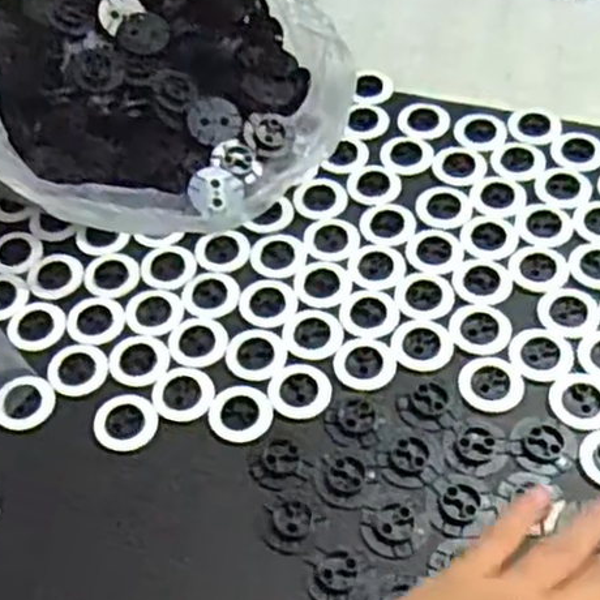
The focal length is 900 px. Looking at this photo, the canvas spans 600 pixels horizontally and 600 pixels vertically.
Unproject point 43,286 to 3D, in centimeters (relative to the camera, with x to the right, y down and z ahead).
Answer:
(-12.8, -0.7, 44.4)

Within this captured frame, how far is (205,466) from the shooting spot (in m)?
0.386

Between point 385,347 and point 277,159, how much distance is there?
0.399ft

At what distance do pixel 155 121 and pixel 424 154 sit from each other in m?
0.144

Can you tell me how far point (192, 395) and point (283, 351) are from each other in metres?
0.048

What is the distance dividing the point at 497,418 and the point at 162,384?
15.1 cm

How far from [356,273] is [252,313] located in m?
0.056

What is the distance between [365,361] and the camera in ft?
1.360

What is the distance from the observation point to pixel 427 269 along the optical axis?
0.445m

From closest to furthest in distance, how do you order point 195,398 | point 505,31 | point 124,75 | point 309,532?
1. point 309,532
2. point 195,398
3. point 124,75
4. point 505,31

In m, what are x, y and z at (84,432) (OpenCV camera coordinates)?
(-0.097, 0.060, 0.396)

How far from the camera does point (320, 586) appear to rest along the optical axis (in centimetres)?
35.4

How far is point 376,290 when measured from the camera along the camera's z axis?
0.439 meters

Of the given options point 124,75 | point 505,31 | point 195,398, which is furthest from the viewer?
point 505,31

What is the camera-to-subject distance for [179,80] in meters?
0.488

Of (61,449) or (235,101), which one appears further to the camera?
(235,101)

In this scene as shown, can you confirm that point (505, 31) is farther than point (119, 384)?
Yes

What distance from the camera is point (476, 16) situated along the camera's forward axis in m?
0.573

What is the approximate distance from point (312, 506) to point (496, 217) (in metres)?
0.183

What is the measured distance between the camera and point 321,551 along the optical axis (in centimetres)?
36.1

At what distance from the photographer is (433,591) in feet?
1.008

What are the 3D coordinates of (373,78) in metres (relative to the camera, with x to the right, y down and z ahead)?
(0.041, -0.125, 0.524)
